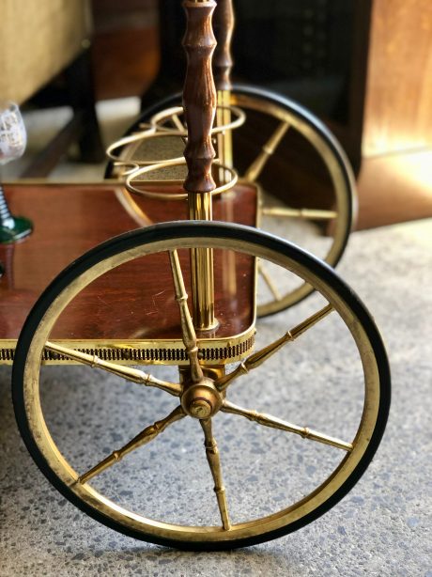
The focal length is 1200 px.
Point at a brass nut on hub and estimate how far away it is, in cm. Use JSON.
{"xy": [201, 399], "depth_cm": 89.5}
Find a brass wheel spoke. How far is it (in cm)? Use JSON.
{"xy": [115, 368], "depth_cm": 89.5}
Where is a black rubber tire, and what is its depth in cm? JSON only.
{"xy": [198, 232], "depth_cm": 83.3}
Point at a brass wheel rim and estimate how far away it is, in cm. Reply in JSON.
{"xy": [200, 531], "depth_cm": 92.5}
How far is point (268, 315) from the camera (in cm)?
127.4
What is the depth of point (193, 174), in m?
0.861
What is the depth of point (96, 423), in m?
1.109
